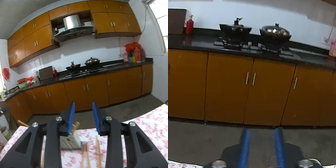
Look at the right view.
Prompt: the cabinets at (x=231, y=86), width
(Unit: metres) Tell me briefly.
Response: The breadth of the cabinets at (x=231, y=86) is about 0.37 m.

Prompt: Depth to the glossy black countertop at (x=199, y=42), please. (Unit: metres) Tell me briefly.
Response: The glossy black countertop at (x=199, y=42) has a depth from the camera of 1.33 m.

